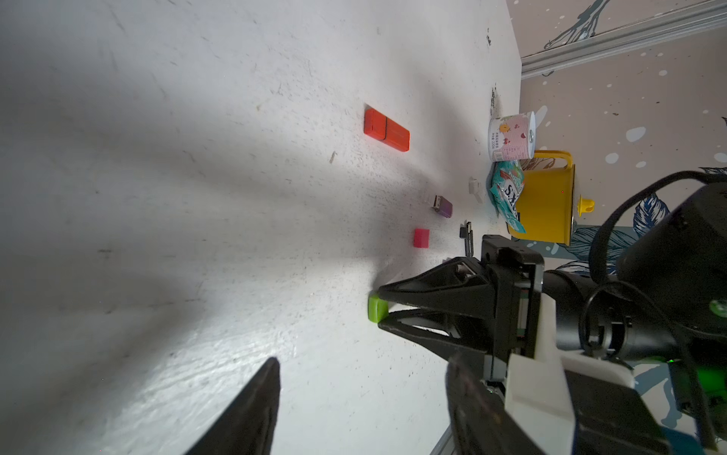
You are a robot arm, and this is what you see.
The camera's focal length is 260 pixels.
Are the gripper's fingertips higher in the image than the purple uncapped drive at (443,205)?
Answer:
no
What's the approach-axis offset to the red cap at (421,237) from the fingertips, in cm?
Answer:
15.2 cm
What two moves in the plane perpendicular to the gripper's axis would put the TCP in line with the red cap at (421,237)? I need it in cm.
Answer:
5.7 cm to the right and 3.6 cm down
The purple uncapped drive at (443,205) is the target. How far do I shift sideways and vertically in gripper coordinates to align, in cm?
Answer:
9.3 cm to the right and 2.7 cm down
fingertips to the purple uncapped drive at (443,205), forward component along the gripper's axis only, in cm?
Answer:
20.4 cm
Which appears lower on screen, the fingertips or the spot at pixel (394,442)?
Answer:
the spot at pixel (394,442)
